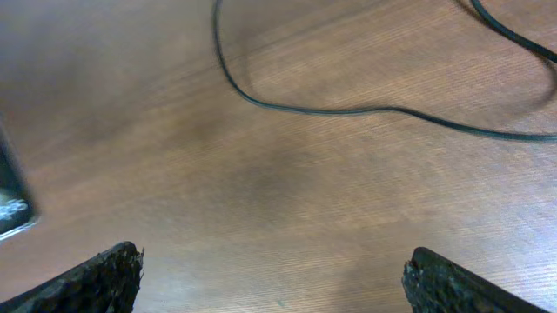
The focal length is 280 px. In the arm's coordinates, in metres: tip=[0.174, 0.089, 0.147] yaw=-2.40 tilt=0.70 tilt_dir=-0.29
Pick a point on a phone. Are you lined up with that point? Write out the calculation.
Phone: pixel (13, 204)
Spot straight below the gripper: (351, 224)
Gap right in the picture ≈ -0.177 m
Gap up in the picture ≈ 0.016 m
Picture right, in the arm's axes = (cos(yaw), sin(yaw)) = (cos(-2.40), sin(-2.40)) = (-0.737, -0.675)
Picture up, in the arm's axes = (-sin(yaw), cos(yaw)) = (0.675, -0.737)
Move = gap right × picture right + gap up × picture up = -0.177 × (-0.737, -0.675) + 0.016 × (0.675, -0.737) = (0.141, 0.108) m
Target = tip + move = (0.174, 0.089) + (0.141, 0.108) = (0.315, 0.197) m
Length of the move = √(0.141² + 0.108²) = 0.178 m
Lined up (within 0.02 m)? 0.178 ≥ 0.02, so no
